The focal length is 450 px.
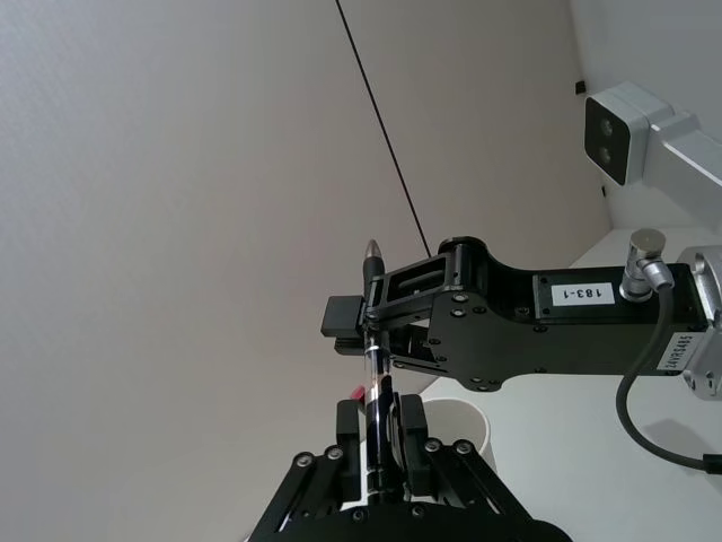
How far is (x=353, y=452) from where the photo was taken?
15.0 centimetres

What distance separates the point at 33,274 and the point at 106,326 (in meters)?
0.066

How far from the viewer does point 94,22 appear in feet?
1.154

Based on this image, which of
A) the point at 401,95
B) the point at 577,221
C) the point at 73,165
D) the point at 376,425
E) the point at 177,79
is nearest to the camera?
the point at 376,425

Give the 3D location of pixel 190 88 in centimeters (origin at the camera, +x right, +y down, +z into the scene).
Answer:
(-15.4, -15.7, 39.4)

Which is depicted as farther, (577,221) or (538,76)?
(577,221)

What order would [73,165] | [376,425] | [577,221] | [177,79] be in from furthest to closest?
[577,221], [177,79], [73,165], [376,425]

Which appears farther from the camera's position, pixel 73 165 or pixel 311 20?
pixel 311 20

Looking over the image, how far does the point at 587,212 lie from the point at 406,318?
67.9 centimetres

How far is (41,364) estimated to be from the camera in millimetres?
344

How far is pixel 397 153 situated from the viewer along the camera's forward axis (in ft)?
1.719

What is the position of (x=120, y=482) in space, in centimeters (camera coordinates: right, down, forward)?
(-20.8, 18.7, 37.8)

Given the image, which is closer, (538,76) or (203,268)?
(203,268)

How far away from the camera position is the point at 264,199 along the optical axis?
0.438m

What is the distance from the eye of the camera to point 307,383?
474 mm

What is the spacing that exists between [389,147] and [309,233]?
0.477ft

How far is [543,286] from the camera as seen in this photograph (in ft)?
0.598

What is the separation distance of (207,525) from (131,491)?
8.2 cm

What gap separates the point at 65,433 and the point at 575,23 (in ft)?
2.760

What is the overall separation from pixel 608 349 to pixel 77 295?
374 millimetres

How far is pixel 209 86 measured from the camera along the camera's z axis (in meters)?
0.403

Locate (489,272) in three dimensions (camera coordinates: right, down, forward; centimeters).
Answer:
(4.9, 0.3, 17.5)

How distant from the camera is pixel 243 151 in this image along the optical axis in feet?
1.390
